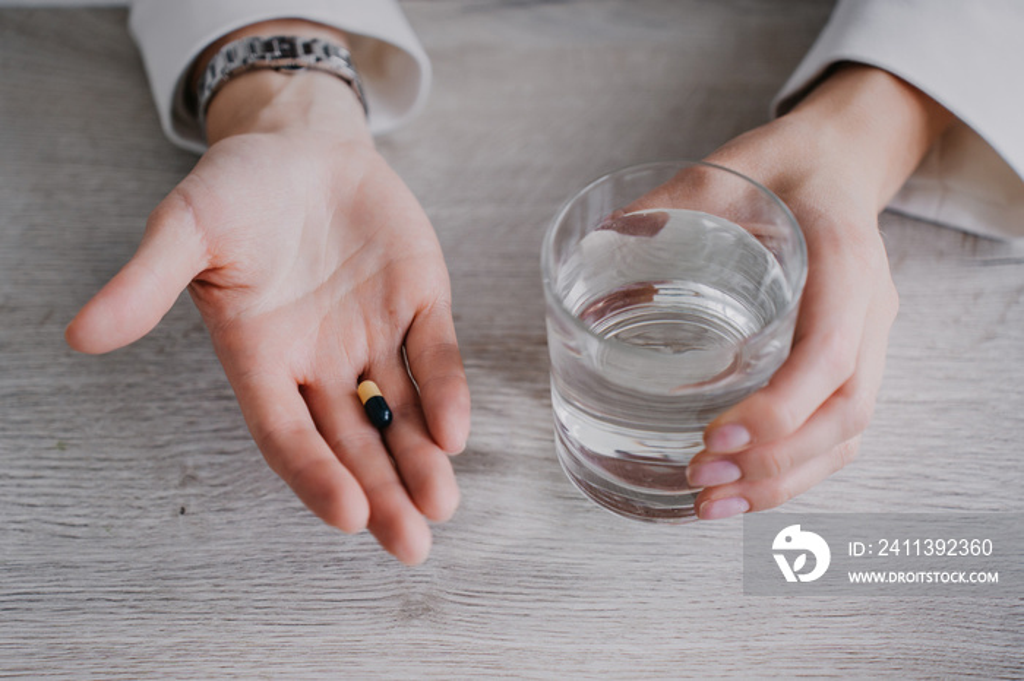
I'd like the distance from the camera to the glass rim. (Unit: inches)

It's roughly 14.1 in from the lens.

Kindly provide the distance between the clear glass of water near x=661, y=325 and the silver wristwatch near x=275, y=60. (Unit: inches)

Straight line: 8.1 in.

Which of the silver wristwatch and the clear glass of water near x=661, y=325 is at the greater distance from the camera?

Farther: the silver wristwatch

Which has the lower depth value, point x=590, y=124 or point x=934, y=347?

point x=934, y=347

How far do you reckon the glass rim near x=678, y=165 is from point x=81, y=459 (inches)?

Close to 8.6 in.

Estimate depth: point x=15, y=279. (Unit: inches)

Maybe 17.6 in.

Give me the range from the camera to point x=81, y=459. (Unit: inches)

Close to 15.5 in.

